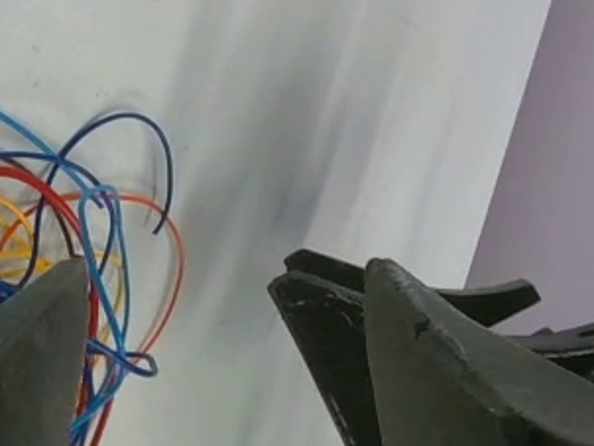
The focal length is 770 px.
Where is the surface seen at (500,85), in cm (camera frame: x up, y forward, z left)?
(11.6, 65.4, -16.9)

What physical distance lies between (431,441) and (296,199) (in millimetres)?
301

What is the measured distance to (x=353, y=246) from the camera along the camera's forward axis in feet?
1.605

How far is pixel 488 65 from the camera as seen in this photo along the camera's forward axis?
2.012 feet

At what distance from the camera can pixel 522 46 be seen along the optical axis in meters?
0.678

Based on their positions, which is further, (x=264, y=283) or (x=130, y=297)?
(x=264, y=283)

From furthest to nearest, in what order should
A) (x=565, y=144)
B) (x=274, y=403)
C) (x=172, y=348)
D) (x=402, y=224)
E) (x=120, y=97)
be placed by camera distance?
(x=565, y=144), (x=402, y=224), (x=274, y=403), (x=172, y=348), (x=120, y=97)

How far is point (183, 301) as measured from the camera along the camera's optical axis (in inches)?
13.51

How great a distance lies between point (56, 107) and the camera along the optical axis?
0.802 feet

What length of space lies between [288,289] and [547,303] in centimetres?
55.8

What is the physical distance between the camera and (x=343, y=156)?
43.9cm

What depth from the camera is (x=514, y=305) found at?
1.269 feet

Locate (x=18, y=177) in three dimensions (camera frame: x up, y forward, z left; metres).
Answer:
(0.014, 0.228, 0.085)

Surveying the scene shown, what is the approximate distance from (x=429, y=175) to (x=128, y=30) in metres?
0.346

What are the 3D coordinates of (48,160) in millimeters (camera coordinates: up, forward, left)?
(19, 232, 77)

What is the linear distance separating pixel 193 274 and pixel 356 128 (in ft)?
0.491

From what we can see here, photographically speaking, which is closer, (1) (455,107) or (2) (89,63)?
(2) (89,63)

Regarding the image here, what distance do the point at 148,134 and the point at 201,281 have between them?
0.289 ft

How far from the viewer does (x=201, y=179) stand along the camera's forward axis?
12.91 inches

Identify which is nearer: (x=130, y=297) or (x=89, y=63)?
(x=89, y=63)

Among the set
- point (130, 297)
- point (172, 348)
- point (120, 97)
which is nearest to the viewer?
point (120, 97)

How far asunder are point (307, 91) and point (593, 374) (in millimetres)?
188

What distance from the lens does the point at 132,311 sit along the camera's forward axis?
314 millimetres
